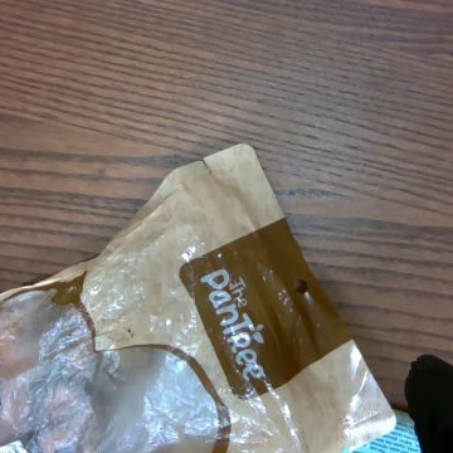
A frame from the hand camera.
In this wrist-cam shot, is the snack bag at (175, 350) on the left or the right side of the fingers?
[A] right [B] left

B

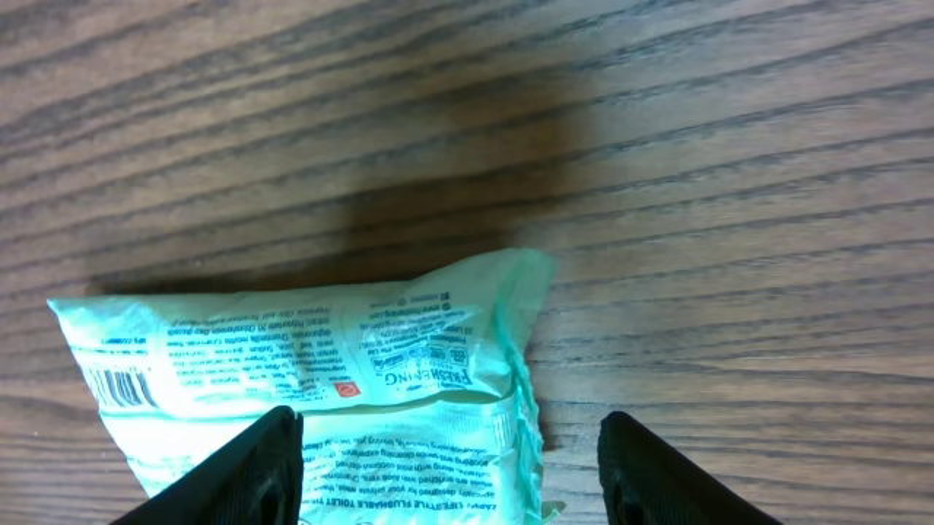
In this wrist-cam shot, is the green packet at (387, 358) on the left or the right side of the fingers?
[A] right [B] left

B

